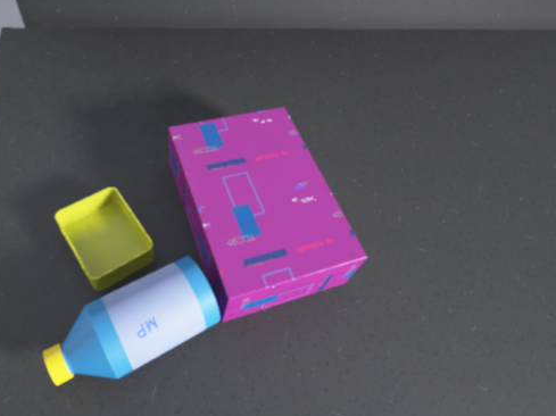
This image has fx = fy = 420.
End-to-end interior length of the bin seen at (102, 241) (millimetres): 86
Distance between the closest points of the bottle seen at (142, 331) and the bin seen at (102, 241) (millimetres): 23
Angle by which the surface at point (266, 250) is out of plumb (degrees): 90
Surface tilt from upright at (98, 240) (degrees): 90
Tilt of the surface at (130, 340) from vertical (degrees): 55
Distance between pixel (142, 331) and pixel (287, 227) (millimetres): 164
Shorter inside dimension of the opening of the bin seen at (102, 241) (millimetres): 65
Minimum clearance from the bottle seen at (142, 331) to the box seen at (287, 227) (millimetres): 9
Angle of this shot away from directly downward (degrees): 34
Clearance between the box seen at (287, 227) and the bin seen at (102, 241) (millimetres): 47
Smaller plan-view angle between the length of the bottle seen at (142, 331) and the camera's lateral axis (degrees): 34
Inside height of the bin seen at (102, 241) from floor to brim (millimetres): 29
